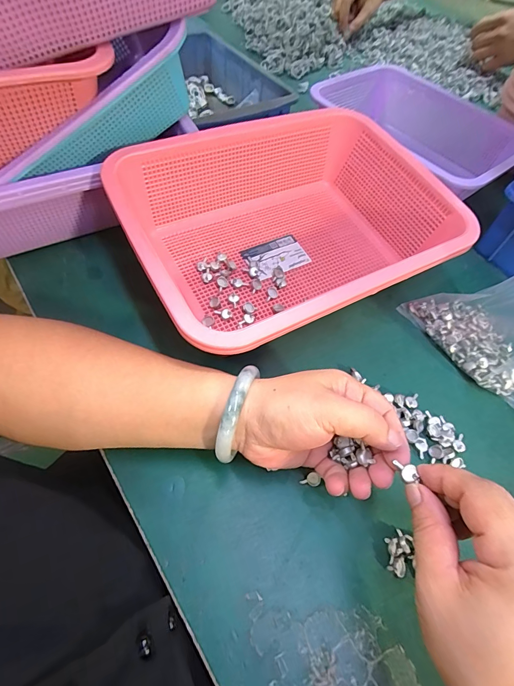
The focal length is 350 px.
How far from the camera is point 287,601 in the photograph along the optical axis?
23.3cm

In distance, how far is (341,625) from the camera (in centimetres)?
22.9

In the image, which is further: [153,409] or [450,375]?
[450,375]

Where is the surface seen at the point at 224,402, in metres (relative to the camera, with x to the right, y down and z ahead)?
(-0.021, 0.038, 0.225)

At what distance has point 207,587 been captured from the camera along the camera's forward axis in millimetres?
233

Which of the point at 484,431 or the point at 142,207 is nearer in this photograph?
the point at 484,431

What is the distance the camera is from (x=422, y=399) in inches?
12.56

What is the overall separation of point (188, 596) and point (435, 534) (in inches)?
6.29

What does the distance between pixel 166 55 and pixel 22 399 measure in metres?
0.295

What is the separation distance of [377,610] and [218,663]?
0.352ft

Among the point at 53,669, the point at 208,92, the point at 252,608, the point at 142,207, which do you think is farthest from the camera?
the point at 208,92

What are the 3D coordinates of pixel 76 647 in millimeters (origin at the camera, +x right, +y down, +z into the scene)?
(-79, 132, 153)

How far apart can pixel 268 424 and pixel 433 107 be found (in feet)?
1.859

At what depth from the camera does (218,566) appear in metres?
0.240

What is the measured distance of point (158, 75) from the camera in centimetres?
30.5

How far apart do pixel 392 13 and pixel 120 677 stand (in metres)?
1.240

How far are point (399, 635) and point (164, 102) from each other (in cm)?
46.9

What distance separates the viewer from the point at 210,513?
0.845ft

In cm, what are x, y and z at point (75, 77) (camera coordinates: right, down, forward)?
(-13.5, -19.8, 26.1)

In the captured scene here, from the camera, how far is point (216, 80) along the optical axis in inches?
23.14

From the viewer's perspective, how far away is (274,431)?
21.3cm

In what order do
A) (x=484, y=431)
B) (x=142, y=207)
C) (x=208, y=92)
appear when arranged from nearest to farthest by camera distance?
1. (x=484, y=431)
2. (x=142, y=207)
3. (x=208, y=92)

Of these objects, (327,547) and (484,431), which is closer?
(327,547)
